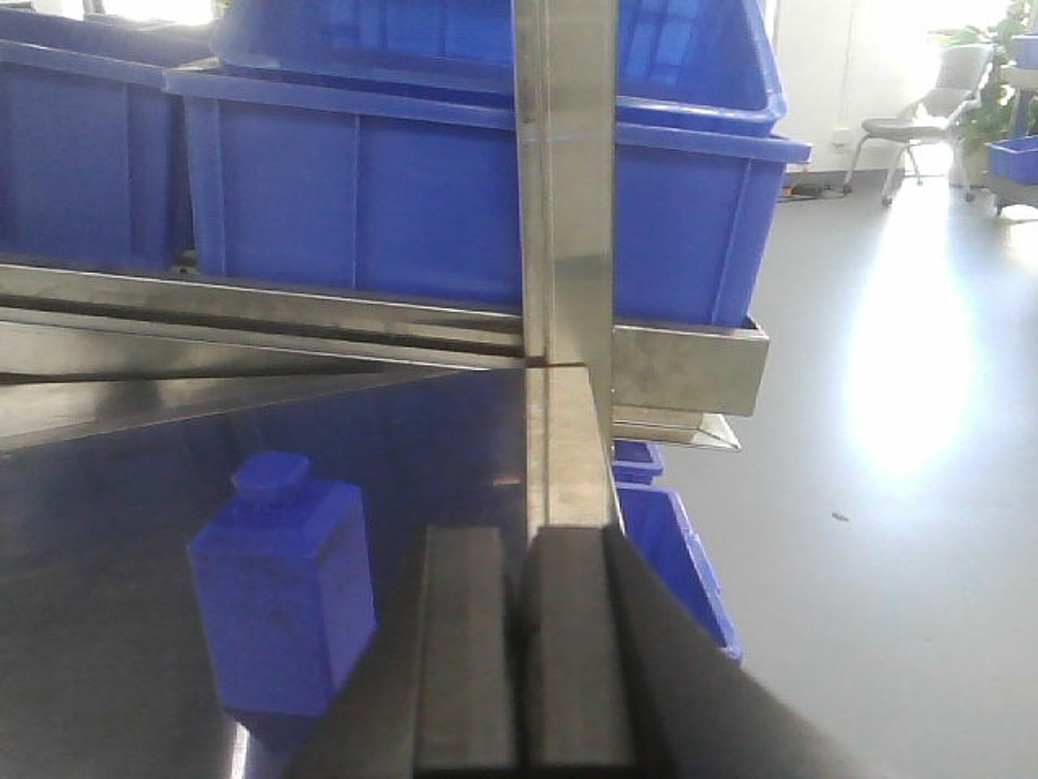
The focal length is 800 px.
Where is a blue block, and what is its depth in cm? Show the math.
Position in the image: (279, 563)
Opposite edges: (266, 451), (298, 716)
Size in pixels = sqrt((298 - 266)**2 + (716 - 451)**2) = 267 px
Physical size ~ 8.9 cm
Depth = focal length * physical size / size in pixels = 800 * 8.9 / 267 = 26.7 cm
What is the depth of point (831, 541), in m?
1.480
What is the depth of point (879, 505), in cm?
155.7
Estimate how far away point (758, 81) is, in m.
0.666
